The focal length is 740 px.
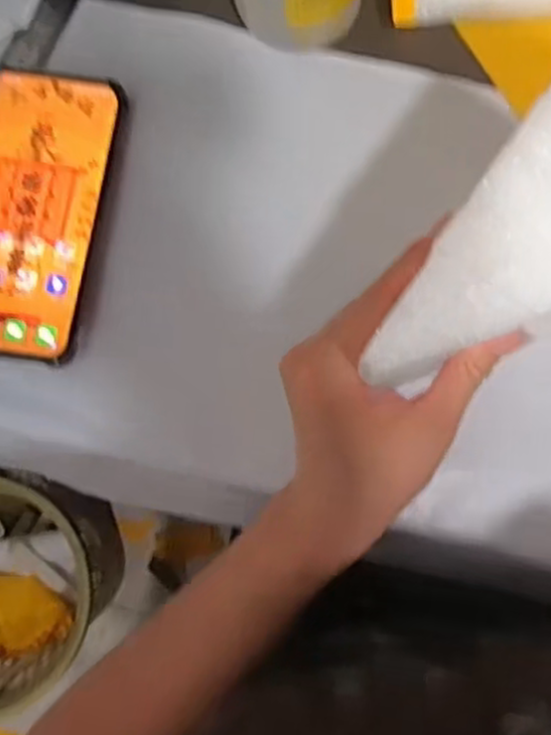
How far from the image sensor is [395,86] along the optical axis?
0.43m

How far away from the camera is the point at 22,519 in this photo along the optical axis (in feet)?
3.59

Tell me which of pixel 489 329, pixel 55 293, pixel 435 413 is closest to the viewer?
pixel 489 329

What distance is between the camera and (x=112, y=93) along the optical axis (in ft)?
1.43

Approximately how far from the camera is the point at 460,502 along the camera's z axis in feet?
1.31

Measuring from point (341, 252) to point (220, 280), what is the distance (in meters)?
0.07

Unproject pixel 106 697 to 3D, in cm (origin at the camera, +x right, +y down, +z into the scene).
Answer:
(-7.6, 15.2, 36.0)

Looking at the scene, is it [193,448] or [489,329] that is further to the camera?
[193,448]

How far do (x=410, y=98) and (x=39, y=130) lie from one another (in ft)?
0.70

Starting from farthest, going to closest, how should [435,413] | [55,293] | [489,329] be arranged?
[55,293], [435,413], [489,329]

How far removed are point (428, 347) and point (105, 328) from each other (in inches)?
8.83

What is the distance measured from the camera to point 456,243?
0.863 ft

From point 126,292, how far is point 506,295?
0.787 feet

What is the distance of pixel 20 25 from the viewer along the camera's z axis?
0.46 meters

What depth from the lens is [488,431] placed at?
0.40 metres

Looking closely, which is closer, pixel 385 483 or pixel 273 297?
pixel 385 483

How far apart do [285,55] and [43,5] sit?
0.498 ft

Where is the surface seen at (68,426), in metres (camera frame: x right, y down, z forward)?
(-0.114, 0.032, 0.436)

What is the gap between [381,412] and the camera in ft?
1.01

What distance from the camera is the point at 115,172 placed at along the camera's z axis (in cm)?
43.4

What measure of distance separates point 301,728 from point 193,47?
35.8 centimetres

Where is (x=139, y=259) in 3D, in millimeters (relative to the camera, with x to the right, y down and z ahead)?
(-76, -62, 435)

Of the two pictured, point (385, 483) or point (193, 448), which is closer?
point (385, 483)
